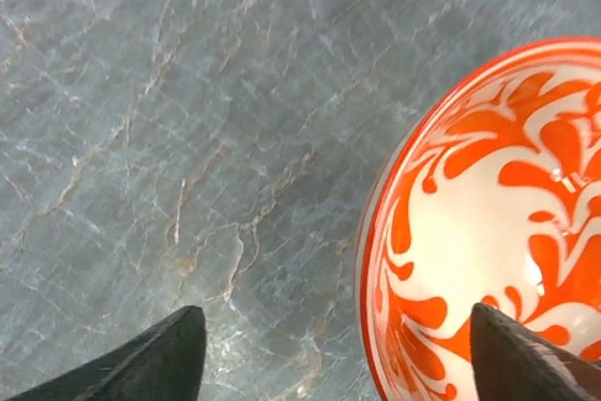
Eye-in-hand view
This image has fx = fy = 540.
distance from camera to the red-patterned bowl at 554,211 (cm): 17.3
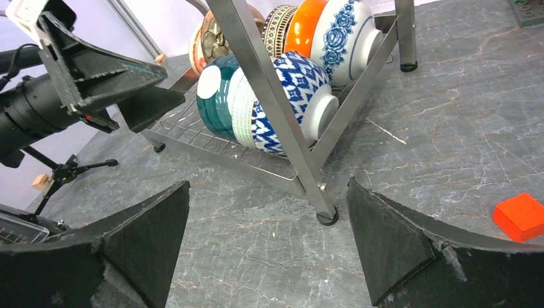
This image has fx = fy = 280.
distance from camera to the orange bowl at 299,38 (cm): 31.8
